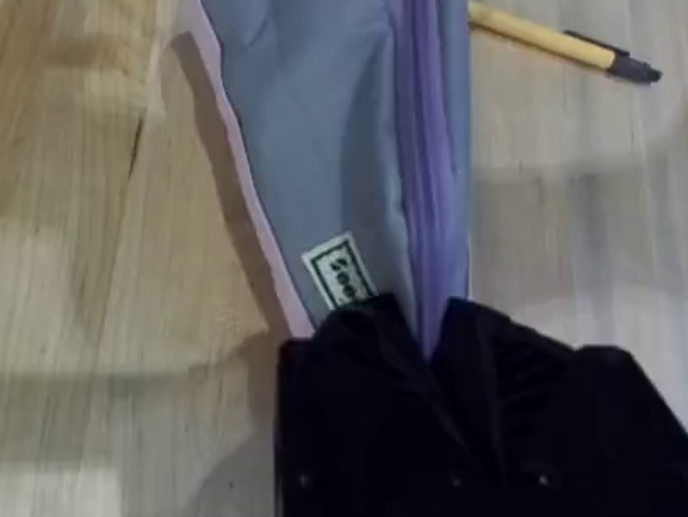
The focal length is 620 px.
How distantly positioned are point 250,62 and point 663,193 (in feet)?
0.905

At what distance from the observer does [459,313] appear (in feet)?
0.598

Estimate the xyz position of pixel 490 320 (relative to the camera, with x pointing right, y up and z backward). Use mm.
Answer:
(41, -18, -181)

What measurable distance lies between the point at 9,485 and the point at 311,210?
0.153 metres

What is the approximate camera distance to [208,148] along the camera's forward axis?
0.285 meters

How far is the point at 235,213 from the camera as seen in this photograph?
0.922ft

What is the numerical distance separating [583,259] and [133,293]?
0.232 meters

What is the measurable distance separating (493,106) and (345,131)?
7.15 inches

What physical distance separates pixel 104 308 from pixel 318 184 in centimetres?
11.3

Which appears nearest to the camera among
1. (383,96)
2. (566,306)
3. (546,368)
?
(546,368)

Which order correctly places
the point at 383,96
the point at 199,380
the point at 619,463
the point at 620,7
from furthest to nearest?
1. the point at 620,7
2. the point at 199,380
3. the point at 383,96
4. the point at 619,463

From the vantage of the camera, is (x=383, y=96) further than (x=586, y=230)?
No

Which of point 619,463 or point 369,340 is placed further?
point 369,340

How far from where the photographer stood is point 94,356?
241 millimetres

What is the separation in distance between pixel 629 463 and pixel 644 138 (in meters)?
0.301

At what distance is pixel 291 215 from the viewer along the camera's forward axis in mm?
201

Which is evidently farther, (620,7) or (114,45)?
(620,7)

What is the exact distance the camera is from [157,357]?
0.250 metres

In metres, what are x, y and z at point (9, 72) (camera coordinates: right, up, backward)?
(-0.150, 0.084, -0.262)

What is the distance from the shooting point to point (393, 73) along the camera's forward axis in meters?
0.192

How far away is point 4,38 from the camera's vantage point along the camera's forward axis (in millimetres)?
266

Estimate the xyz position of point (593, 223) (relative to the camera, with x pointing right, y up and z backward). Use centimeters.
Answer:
(13.3, 1.9, -35.3)

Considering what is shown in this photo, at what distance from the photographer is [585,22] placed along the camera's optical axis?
1.307ft
